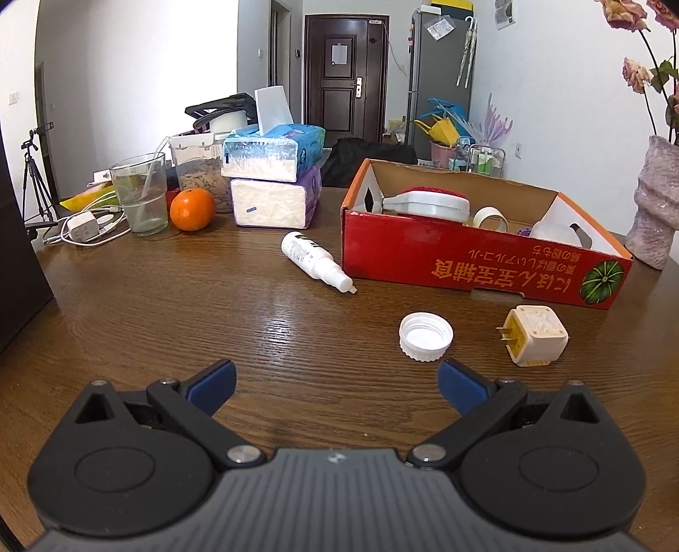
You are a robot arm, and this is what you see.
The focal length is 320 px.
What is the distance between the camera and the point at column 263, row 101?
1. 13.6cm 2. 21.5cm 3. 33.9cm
3.
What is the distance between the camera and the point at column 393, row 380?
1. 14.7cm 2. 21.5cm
2.
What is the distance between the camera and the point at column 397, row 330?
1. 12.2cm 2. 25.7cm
2.
